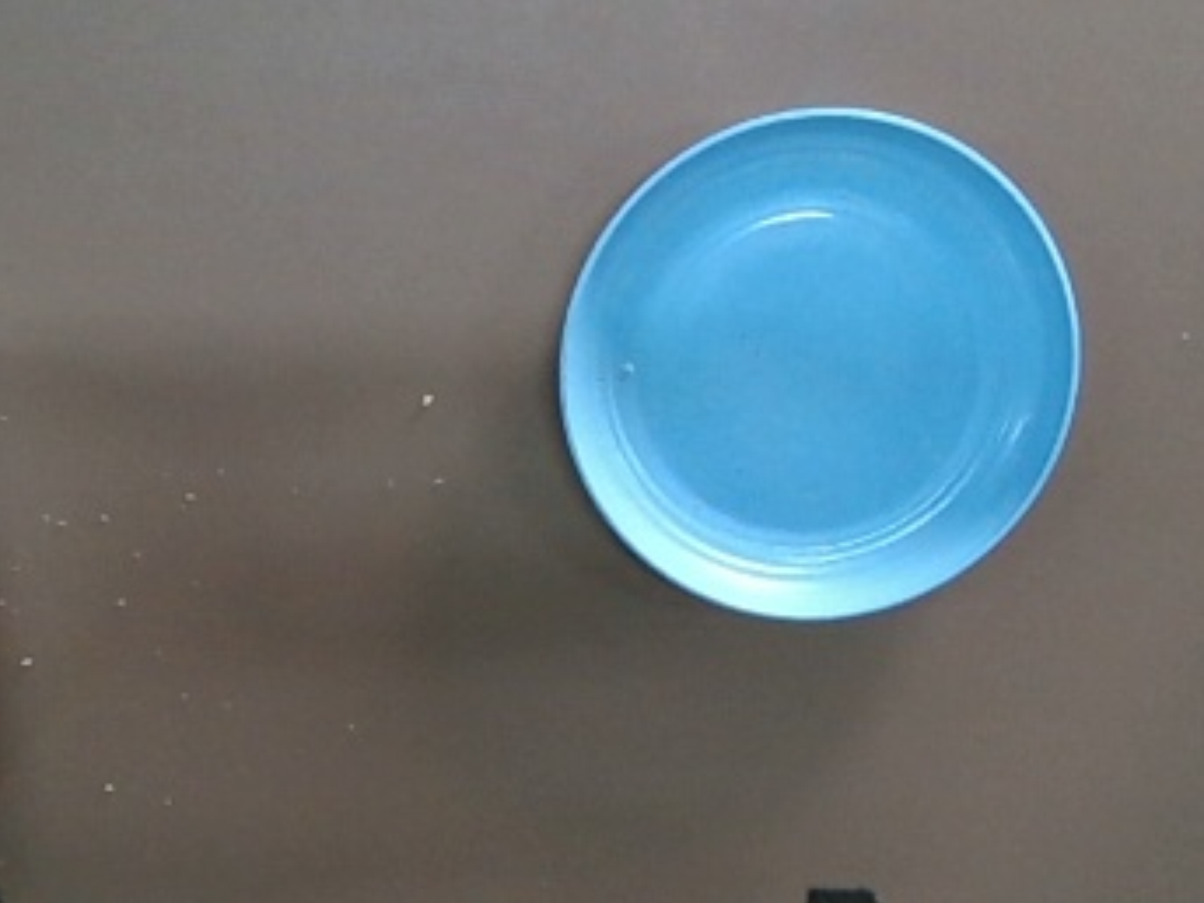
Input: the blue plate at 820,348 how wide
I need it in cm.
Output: 19.6 centimetres
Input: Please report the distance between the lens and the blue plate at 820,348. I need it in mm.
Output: 529 millimetres
